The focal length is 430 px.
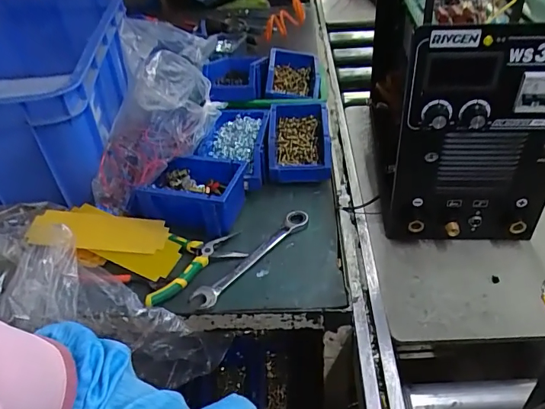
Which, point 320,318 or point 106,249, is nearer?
point 320,318

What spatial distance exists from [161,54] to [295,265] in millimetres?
377

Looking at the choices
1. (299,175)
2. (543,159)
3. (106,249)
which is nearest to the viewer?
(543,159)

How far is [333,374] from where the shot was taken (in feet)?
1.917

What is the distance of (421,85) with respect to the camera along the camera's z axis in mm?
478

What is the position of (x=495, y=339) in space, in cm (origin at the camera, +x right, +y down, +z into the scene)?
(26.1, 15.7, 49.0)

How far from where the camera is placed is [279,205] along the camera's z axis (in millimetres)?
682

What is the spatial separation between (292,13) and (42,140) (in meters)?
0.838

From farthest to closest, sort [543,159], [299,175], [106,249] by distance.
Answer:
[299,175], [106,249], [543,159]

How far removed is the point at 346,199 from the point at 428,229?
0.125 meters

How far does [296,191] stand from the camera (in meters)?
0.712

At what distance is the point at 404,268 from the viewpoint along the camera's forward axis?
0.577 meters

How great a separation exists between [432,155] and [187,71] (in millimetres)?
404

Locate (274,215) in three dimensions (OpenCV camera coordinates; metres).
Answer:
(0.004, 0.017, 0.658)

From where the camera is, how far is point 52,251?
1.853 ft

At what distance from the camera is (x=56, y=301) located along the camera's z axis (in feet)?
1.759

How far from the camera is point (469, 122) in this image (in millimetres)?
489

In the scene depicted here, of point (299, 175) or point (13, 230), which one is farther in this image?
point (299, 175)

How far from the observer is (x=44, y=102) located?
58.5cm

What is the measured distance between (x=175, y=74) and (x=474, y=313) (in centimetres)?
54.8

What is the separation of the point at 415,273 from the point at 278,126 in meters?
0.361

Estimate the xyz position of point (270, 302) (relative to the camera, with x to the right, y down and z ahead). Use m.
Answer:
(-0.001, 0.120, 0.531)
